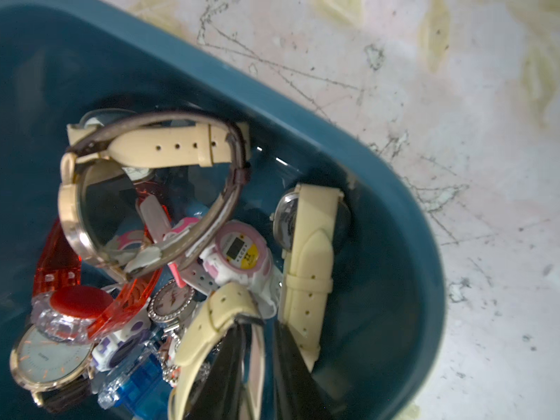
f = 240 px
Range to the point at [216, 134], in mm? 83 mm
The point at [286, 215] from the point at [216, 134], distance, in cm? 4.1 cm
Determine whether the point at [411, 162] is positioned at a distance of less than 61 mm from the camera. No
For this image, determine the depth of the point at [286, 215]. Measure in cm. 10.0 cm
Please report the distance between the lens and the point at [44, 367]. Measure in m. 0.115 m
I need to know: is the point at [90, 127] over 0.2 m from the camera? No
